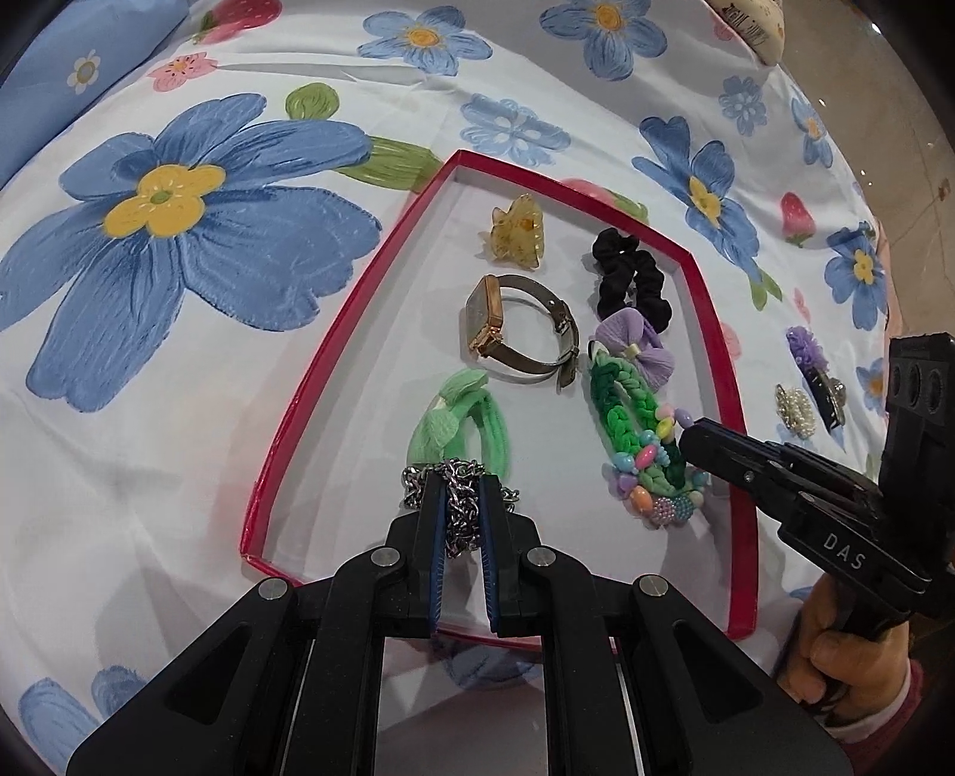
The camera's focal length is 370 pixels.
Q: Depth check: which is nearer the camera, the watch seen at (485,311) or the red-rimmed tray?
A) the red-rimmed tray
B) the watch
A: B) the watch
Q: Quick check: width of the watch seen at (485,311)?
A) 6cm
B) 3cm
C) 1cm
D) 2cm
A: A) 6cm
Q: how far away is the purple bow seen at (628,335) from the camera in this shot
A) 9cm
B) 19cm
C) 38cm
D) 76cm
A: B) 19cm
